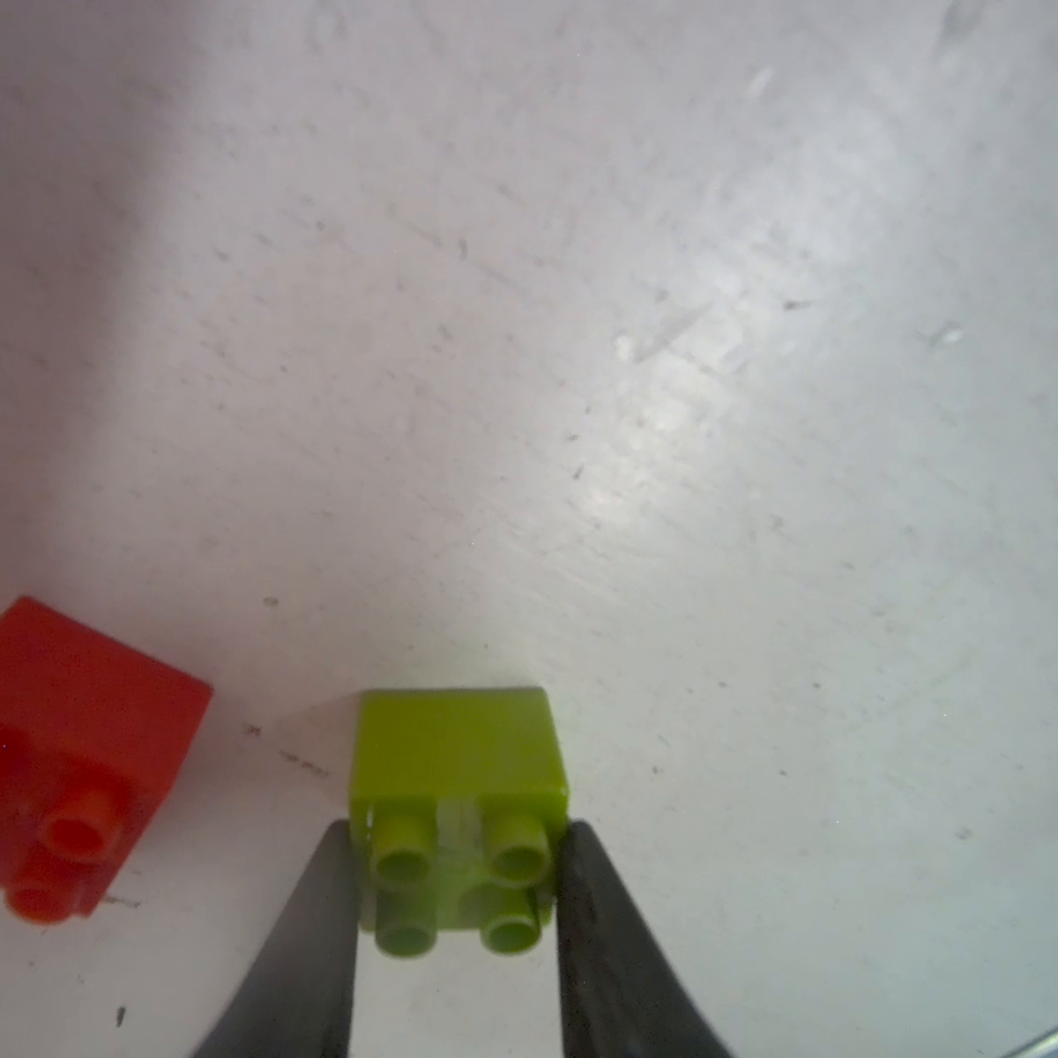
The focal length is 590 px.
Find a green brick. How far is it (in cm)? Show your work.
Position in the image: (460, 791)
Opposite edges: (352, 823), (567, 820)
Apparent size = sqrt((567 - 352)^2 + (823 - 820)^2) = 215 px
Real size: about 3.1 cm
Depth = focal length * real size / apparent size = 590 * 3.1 / 215 = 8.5 cm
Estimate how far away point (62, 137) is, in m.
0.06
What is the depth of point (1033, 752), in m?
0.11
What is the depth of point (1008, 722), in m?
0.10
